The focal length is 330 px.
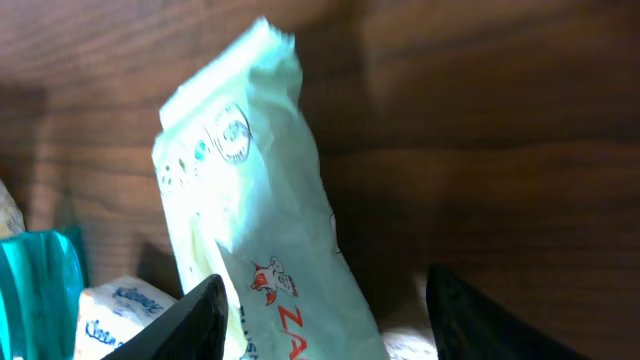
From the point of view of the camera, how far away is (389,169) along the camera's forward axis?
0.105 m

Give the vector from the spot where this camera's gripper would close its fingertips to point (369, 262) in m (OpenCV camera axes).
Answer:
(0.018, -0.006, 0.016)

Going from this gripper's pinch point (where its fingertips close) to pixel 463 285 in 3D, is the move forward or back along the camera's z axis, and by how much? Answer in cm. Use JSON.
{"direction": "back", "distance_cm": 1.8}

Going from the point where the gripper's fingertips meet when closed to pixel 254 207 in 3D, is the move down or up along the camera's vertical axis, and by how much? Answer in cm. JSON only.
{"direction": "up", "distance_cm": 2.7}

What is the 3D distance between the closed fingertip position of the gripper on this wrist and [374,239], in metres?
0.028

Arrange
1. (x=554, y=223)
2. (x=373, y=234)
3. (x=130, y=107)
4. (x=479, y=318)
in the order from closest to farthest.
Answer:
(x=479, y=318)
(x=554, y=223)
(x=373, y=234)
(x=130, y=107)

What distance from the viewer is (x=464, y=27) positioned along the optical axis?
0.093 m

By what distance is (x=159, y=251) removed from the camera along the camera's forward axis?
156 millimetres

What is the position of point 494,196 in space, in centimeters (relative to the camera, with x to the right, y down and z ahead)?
(5.1, 0.5, 9.3)

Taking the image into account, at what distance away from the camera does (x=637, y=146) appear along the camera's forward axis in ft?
0.259

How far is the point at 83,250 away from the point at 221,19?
0.501 feet

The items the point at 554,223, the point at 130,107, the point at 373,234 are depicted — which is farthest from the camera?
the point at 130,107

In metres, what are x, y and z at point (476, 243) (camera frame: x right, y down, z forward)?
(0.047, 0.019, 0.096)

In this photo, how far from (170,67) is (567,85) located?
145mm

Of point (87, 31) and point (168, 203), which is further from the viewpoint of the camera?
point (87, 31)

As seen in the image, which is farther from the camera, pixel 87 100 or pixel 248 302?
pixel 87 100

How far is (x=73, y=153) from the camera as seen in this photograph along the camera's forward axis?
0.592 ft

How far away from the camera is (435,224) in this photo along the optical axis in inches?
3.96

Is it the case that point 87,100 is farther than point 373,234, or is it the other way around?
point 87,100

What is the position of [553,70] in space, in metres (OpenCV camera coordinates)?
(0.062, -0.029, 0.085)

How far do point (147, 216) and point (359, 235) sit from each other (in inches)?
4.24

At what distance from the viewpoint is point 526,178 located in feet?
0.293

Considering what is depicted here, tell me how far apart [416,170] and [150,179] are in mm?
123

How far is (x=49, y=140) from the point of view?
0.190m

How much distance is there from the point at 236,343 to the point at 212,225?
0.115ft

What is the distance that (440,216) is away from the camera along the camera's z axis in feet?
0.328

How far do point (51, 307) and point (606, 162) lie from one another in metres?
0.246
